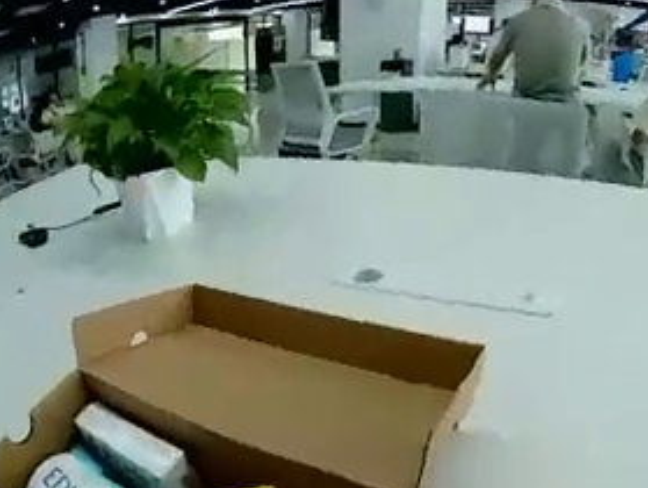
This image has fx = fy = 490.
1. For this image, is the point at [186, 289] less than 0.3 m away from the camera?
No
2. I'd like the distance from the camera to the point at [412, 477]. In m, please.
0.24 m
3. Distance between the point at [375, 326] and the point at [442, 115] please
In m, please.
1.14 m
